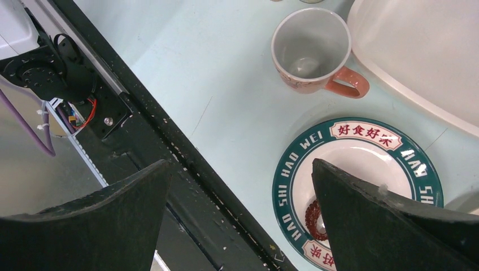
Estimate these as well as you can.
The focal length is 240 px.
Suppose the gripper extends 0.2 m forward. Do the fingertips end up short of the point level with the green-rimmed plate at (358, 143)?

No.

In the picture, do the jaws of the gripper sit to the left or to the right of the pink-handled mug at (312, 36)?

Left.

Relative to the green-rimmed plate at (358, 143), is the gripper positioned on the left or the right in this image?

Left.

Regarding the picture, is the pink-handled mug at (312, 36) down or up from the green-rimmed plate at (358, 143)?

Up.

